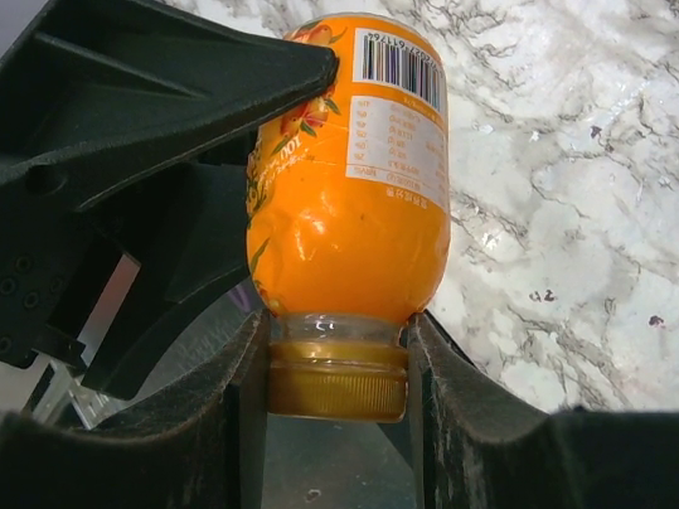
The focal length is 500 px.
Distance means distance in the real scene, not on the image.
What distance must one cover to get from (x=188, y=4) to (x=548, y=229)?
493 millimetres

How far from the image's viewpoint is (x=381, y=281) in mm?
125

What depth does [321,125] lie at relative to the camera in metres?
0.13

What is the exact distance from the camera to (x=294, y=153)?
0.13 meters

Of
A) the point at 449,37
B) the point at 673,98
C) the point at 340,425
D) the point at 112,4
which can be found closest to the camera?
the point at 112,4

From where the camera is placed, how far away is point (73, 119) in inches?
5.89

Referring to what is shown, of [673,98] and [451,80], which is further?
[451,80]

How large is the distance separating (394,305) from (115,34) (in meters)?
0.12

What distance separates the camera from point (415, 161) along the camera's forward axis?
0.13 metres

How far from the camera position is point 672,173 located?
1.135 ft

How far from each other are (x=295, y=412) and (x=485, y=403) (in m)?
0.05

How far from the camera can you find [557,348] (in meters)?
0.40

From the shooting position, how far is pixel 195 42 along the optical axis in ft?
0.48

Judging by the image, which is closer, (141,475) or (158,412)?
(141,475)

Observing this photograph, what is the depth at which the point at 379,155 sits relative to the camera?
12.9 centimetres

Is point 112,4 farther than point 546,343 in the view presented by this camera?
No

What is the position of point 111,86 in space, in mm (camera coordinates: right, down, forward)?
(-68, -50, 150)

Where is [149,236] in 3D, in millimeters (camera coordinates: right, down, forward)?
(-68, -7, 181)

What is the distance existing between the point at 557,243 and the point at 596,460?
0.40 m

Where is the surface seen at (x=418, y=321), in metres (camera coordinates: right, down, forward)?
(0.021, 0.017, 0.127)

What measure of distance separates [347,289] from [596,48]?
352 millimetres

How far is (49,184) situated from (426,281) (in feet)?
0.34

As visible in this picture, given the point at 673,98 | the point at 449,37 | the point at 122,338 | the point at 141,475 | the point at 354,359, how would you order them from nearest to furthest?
the point at 141,475, the point at 354,359, the point at 122,338, the point at 673,98, the point at 449,37
